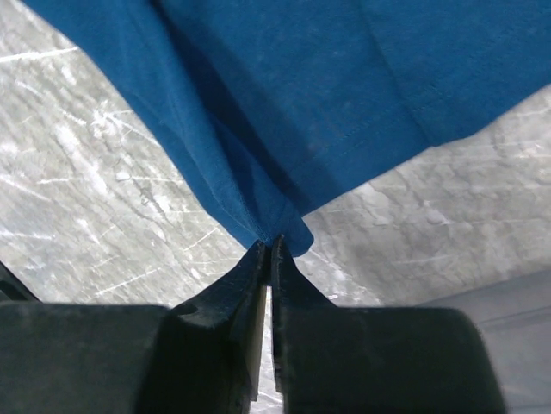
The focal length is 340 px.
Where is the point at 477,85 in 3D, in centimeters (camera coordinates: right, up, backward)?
(7.6, 4.7, -13.1)

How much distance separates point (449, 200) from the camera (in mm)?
162

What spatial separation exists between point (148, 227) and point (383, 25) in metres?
0.183

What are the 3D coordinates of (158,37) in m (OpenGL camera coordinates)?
(-0.056, 0.077, -0.153)

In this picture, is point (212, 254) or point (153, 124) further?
point (212, 254)

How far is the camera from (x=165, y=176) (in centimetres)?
20.1

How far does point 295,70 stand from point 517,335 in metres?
0.187

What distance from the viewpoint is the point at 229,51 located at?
15.1cm

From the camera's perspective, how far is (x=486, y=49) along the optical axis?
0.412 ft

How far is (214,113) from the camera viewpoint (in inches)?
6.59

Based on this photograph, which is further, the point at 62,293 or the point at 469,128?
the point at 62,293

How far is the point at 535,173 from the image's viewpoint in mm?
146

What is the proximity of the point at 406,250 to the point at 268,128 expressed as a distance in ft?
0.323

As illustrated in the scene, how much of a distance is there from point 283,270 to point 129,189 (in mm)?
150

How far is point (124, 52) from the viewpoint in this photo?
0.163 meters

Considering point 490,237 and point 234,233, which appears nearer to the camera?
point 490,237

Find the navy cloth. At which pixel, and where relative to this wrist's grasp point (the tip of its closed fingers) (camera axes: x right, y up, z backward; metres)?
(327, 95), offset (0.026, 0.067, -0.001)

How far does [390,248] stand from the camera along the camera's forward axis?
18.5 cm
